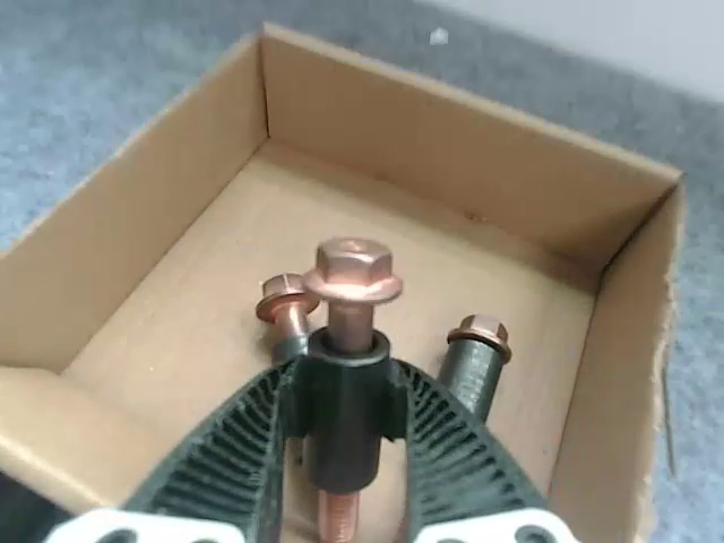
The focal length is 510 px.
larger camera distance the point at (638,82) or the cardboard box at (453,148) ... point at (638,82)
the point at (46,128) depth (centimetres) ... 21.9
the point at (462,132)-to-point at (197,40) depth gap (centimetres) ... 8.2
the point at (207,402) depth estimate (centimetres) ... 15.8
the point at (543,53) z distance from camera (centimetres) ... 28.7
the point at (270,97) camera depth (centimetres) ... 20.4
